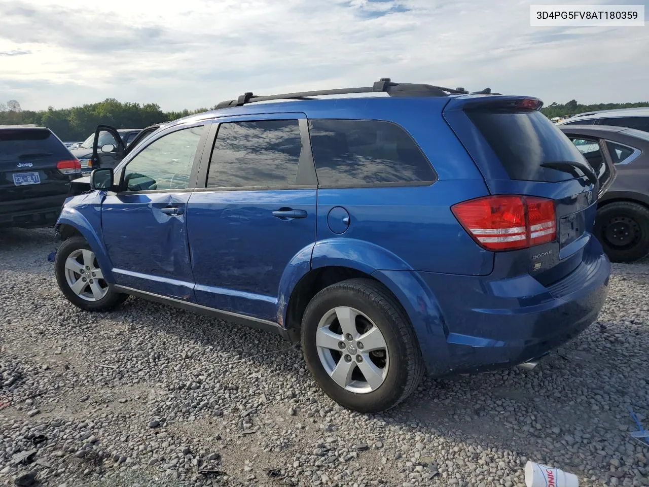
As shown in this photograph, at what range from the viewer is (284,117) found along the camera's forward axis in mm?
3314

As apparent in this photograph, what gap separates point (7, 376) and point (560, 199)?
3828 mm

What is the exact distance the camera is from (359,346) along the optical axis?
9.53ft

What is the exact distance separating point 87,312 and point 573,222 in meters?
4.26

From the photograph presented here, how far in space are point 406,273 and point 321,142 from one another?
1.00 meters

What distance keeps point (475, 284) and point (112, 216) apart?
317cm

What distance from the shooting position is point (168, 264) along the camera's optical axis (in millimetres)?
3928

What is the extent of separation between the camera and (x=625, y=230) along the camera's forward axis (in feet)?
19.1

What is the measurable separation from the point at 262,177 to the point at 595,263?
2.16 m

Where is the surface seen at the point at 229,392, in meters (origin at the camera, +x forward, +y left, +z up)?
(3.30, 0.61, -0.97)

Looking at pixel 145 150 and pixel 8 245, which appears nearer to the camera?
pixel 145 150

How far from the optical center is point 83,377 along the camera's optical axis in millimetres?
3572

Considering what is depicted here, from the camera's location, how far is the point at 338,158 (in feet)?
9.91

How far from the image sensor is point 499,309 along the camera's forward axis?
248 centimetres

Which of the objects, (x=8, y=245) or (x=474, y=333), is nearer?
(x=474, y=333)

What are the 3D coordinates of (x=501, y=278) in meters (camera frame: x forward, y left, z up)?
(2.47, -0.86, -0.17)

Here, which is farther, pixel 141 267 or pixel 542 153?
pixel 141 267

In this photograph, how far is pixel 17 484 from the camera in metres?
2.47

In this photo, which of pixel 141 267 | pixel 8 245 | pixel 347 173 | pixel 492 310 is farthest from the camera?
pixel 8 245

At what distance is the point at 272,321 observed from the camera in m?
3.37

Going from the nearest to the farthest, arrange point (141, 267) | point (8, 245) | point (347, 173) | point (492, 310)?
point (492, 310)
point (347, 173)
point (141, 267)
point (8, 245)

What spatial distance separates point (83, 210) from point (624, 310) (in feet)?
16.0

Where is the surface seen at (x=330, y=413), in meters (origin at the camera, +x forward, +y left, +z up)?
(3.03, -0.04, -1.01)
